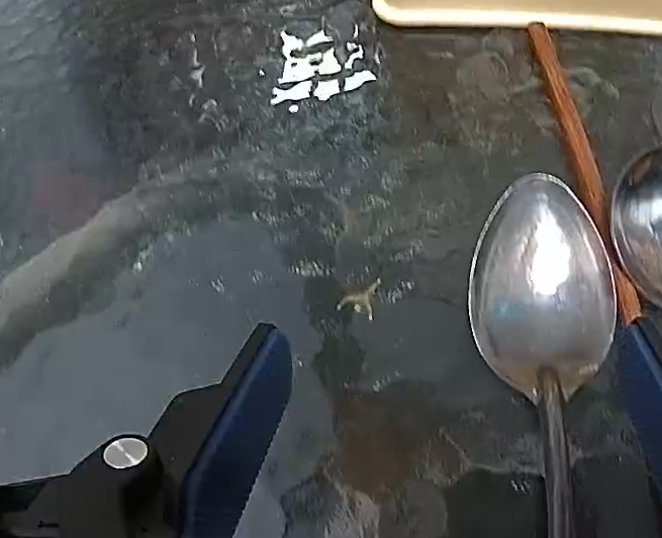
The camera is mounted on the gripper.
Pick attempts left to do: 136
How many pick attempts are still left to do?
136 pick attempts
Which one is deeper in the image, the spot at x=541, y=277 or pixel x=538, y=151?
Pixel x=538, y=151 is the more distant one.
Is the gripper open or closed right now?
The gripper is open, with its two jaws spread well apart.
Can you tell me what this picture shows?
A gripper with dark blue jaws is over a dark, glossy, stone-patterned surface with a metal spoon, a brown stick, another shiny rounded metal object and the edge of a cream-coloured item.
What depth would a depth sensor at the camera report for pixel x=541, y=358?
143 millimeters or so.
